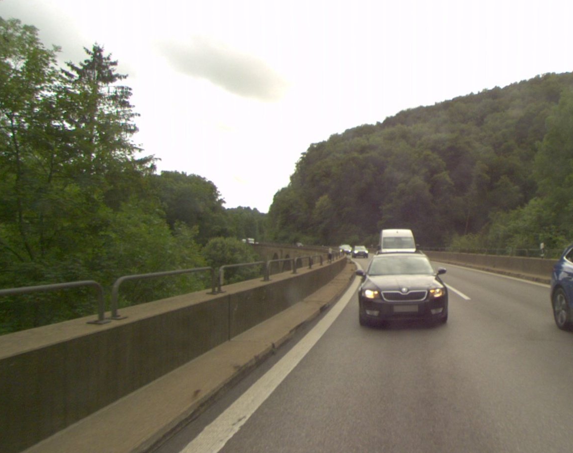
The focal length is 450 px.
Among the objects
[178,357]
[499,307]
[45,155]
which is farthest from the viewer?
[45,155]

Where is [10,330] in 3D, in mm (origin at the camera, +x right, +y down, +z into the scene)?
(-6002, 2446, 12242)

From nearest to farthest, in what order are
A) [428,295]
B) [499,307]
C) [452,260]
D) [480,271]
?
1. [428,295]
2. [499,307]
3. [480,271]
4. [452,260]

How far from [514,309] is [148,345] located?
8683 millimetres

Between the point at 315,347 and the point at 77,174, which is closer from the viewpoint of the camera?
the point at 315,347

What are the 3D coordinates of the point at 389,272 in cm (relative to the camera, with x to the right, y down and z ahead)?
(263, 114, 1098)

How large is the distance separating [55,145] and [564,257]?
534 inches

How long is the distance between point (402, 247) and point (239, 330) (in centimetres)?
1795

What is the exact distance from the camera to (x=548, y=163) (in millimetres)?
35109

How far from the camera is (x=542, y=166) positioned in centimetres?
3542

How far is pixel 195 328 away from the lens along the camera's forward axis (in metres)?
6.19

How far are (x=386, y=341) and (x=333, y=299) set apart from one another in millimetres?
5364

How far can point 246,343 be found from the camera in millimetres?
7625

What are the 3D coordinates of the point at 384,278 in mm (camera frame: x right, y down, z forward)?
(2324, 1204, 10239)

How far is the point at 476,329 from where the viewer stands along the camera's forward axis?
26.7 feet

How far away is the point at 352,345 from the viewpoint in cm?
763

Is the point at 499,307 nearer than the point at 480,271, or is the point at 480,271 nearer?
the point at 499,307

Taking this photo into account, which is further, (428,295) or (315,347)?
(428,295)

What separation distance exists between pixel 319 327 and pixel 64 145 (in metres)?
9.19

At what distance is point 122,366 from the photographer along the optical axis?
4.72 m

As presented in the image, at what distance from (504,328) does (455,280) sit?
11603mm

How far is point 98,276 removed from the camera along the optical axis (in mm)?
16633

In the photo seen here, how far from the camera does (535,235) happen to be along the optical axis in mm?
33144
